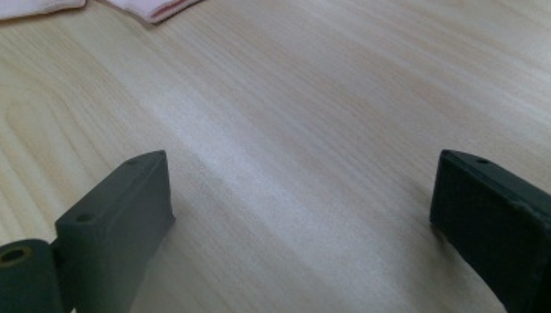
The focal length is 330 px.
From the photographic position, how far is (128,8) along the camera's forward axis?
0.478 ft

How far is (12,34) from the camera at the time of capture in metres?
0.14

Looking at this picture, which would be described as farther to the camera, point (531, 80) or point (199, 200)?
point (531, 80)

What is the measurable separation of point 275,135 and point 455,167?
2.27 inches

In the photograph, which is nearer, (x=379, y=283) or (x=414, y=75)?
(x=379, y=283)

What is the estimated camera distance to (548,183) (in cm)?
11.0

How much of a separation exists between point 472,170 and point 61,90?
13.9 centimetres

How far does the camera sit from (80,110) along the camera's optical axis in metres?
0.12

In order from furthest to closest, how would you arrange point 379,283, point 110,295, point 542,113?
point 542,113, point 379,283, point 110,295

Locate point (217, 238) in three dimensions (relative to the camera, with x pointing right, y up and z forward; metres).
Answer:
(-0.018, -0.025, 0.101)

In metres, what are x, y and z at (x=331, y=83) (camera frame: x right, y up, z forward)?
(0.022, 0.028, 0.128)

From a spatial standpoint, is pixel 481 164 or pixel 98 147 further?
pixel 98 147

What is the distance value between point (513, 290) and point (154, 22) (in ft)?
0.50

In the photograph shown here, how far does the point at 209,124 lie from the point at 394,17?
0.308 feet

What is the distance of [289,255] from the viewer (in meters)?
0.10

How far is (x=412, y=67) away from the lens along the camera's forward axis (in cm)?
13.2

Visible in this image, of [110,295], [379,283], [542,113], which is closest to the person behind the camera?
[110,295]

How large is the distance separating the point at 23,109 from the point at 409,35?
0.15m

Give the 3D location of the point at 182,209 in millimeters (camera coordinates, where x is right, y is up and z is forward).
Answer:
(-29, -17, 104)

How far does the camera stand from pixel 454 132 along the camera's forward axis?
11.8 cm

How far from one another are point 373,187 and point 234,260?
1.96 inches

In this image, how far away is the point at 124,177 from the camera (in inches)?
2.93

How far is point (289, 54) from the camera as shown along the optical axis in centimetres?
13.4
